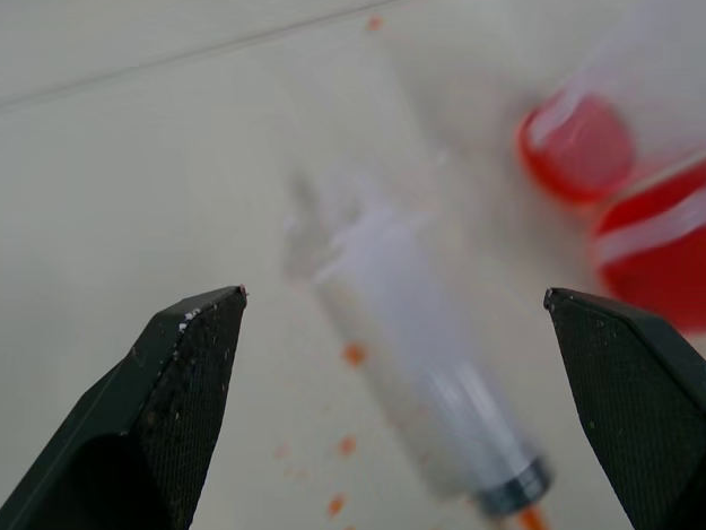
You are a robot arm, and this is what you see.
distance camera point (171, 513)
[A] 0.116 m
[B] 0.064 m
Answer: B
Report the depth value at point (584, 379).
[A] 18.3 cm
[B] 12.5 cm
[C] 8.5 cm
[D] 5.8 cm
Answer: C
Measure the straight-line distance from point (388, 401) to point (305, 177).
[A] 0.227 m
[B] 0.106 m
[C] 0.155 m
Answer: B
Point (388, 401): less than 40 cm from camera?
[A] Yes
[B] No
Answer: A
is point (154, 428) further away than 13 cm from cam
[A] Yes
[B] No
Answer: B
